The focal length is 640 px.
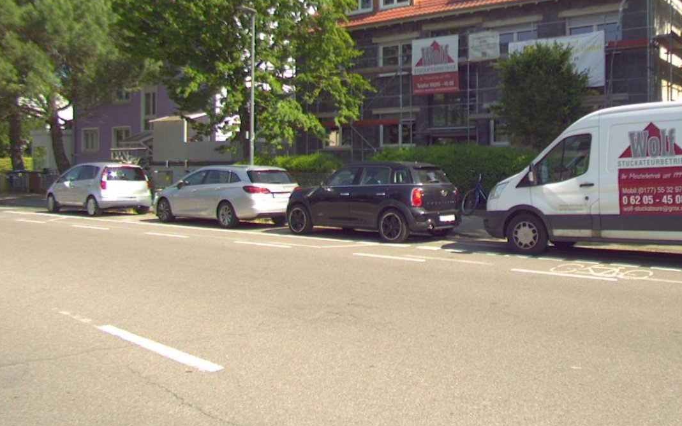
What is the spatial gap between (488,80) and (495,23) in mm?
1998

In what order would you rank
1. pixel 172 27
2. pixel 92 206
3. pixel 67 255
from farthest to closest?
pixel 172 27, pixel 92 206, pixel 67 255

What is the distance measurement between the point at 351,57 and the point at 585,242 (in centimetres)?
1506

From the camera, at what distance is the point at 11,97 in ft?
105

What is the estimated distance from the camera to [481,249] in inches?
445

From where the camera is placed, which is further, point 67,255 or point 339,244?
point 339,244

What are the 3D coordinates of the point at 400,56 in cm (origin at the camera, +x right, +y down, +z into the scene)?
(243, -619, 2544)

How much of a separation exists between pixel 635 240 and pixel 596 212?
712mm

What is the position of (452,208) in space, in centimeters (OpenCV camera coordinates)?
(221, -7, 1237)

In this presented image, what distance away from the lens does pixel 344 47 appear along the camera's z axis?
2358 centimetres

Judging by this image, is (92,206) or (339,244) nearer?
(339,244)

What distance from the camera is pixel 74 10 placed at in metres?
28.2

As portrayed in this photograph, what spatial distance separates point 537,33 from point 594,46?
2595 millimetres

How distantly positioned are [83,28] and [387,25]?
41.1 ft

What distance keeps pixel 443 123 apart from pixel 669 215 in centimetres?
1559

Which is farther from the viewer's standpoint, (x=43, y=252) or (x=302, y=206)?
(x=302, y=206)

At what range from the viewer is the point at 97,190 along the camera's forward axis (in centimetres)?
1943

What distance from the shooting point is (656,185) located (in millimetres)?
8847

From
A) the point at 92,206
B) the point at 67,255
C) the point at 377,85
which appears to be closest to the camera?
the point at 67,255

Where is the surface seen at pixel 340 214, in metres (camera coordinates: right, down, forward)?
(0.02, 0.02, 13.14)

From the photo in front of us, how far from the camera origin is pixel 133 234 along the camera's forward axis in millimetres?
14786

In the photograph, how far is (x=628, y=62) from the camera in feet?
62.4

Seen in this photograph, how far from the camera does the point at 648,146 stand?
8901 mm
